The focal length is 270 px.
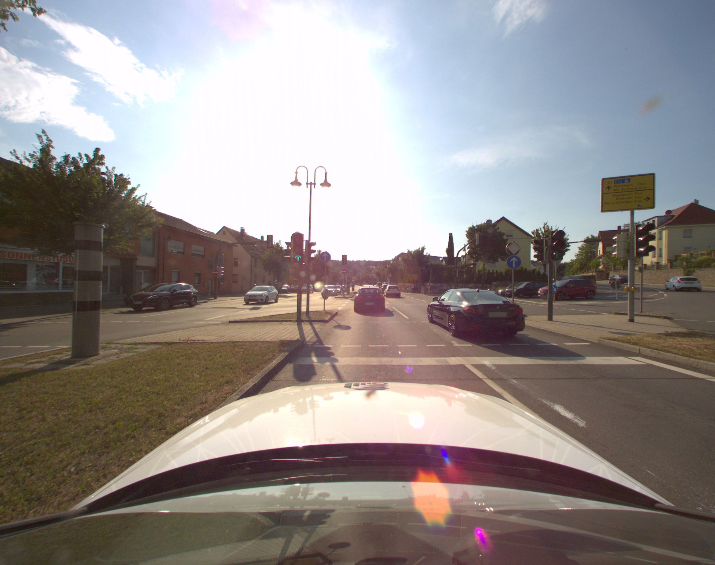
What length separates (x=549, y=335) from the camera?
25.4ft

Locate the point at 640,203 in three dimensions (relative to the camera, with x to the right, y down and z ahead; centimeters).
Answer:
(995, -274, 959)

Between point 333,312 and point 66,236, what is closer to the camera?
point 333,312

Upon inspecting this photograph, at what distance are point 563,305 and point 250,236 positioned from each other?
50.4 meters

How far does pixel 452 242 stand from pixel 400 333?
60732 mm

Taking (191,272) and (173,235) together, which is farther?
(191,272)

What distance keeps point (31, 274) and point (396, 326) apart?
22.1 metres

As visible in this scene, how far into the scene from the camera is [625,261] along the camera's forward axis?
4743 centimetres

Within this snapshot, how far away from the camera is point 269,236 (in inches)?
1081

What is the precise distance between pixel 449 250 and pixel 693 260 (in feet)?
120

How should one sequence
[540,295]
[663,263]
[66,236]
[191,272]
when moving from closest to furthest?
[66,236] → [540,295] → [191,272] → [663,263]

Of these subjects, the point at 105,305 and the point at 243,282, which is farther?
the point at 243,282

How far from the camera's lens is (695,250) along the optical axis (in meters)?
38.7

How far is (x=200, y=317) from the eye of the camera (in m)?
12.8

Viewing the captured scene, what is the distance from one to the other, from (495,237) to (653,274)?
91.3ft

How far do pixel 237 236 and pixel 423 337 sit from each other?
45.1 metres

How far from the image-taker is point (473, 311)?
22.9ft

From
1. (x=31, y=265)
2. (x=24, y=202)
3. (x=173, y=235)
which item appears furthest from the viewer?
(x=173, y=235)

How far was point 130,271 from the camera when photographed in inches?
884

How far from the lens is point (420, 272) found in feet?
146

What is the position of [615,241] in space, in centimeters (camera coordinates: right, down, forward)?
(6299, -960, 6657)

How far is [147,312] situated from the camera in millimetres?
14626

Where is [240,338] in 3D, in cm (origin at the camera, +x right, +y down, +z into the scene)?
(-343, 159, 752)
